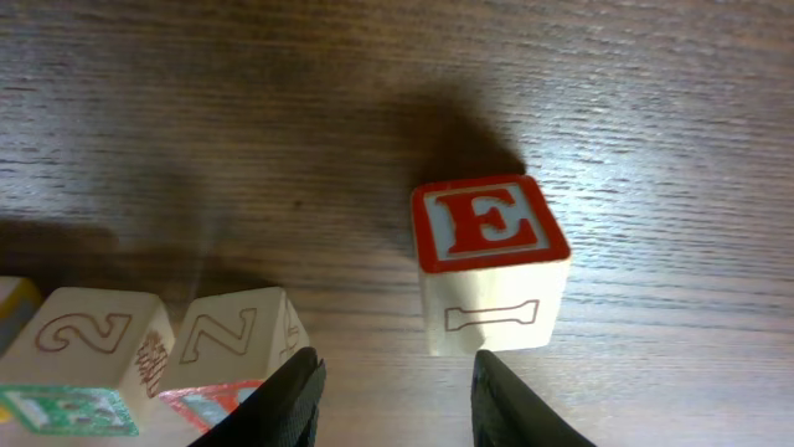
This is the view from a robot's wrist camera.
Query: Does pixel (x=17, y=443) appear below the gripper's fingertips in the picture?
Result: yes
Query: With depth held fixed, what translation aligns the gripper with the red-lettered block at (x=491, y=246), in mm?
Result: 21 to the right; 31 up
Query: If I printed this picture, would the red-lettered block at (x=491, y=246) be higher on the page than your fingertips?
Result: yes
